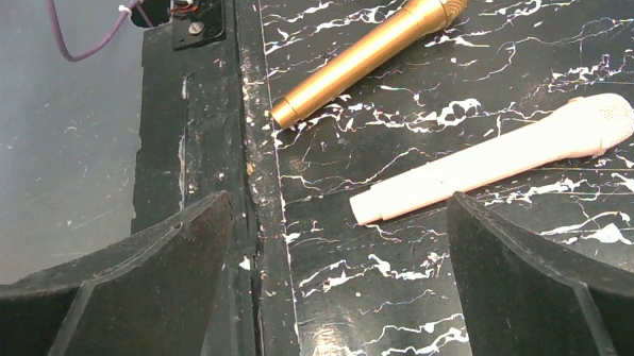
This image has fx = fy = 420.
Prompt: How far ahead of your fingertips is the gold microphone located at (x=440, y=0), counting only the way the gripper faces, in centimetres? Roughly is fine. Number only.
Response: 30

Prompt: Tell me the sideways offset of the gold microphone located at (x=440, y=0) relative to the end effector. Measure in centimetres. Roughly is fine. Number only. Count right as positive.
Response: 10

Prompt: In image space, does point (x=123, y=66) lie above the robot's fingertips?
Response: yes

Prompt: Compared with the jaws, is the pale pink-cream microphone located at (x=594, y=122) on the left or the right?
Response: right

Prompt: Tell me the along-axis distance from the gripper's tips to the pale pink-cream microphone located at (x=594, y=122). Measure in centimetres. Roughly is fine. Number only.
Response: 14

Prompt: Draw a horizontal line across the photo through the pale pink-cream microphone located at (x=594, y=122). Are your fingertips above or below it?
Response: below

